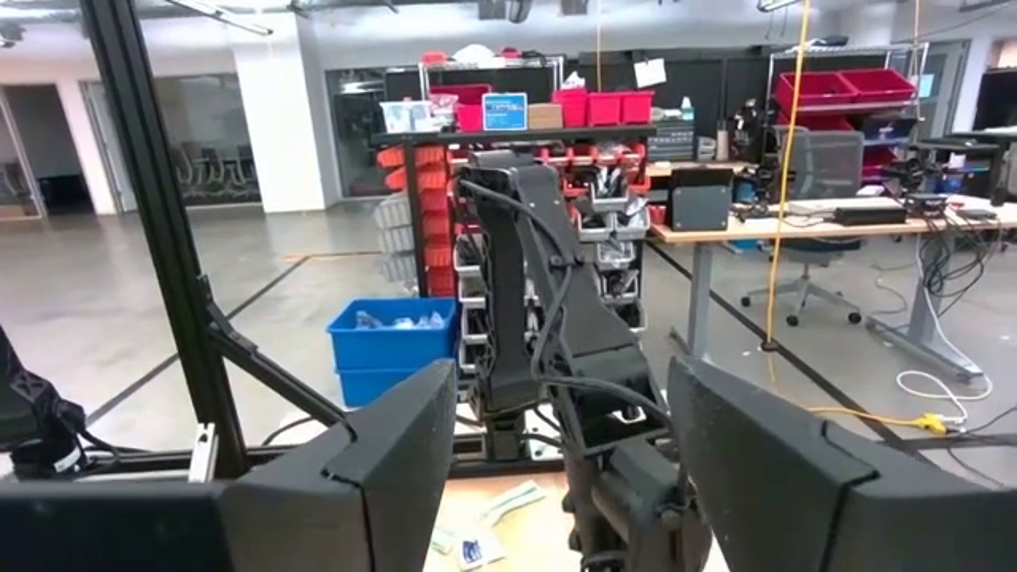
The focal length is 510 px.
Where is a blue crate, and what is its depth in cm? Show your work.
Pixel: (390, 347)
Opposite edges: (331, 336), (455, 333)
Span in pixels = sqrt((455 - 331)^2 + (336 - 333)^2) = 124 px
True span ≈ 56.8 cm
Distance = focal length * true span / span in pixels = 510 * 56.8 / 124 = 233.6 cm
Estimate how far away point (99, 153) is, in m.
5.496
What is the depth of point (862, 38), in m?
5.283
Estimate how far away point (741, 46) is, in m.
5.315
